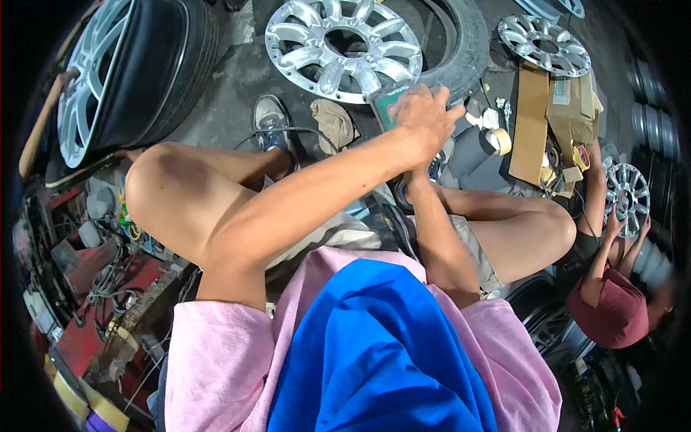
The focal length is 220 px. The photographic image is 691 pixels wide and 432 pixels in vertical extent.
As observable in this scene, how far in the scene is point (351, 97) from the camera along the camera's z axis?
373 millimetres

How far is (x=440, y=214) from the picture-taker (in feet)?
1.163

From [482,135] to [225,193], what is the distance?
714 millimetres

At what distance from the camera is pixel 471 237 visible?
14.25 inches

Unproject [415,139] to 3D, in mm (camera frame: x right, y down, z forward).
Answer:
(75, -99, 236)

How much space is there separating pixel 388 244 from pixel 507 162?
0.609 metres

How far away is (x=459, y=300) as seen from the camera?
0.280m

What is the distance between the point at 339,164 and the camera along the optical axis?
216 millimetres

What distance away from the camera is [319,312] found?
209mm

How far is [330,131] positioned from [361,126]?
91mm

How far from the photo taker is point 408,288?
22.2 centimetres

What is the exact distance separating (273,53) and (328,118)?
235 millimetres

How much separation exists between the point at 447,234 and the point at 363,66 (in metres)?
0.368

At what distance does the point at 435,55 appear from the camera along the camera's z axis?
48.4 centimetres

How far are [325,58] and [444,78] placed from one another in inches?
10.75

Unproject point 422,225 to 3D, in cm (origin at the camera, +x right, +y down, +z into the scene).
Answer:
(12.3, 0.2, 36.8)

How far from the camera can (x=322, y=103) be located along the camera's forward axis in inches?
20.30

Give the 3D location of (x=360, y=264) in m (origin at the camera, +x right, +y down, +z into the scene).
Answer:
(0.010, 0.045, 0.250)
